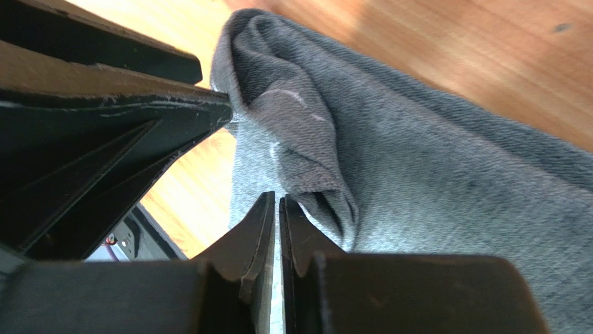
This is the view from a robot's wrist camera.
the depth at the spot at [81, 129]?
0.08 metres.
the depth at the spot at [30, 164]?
0.08 metres.
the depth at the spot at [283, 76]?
0.13 metres.
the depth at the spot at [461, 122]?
0.12 metres.
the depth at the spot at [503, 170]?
0.10 metres.
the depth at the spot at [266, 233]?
0.10 metres.
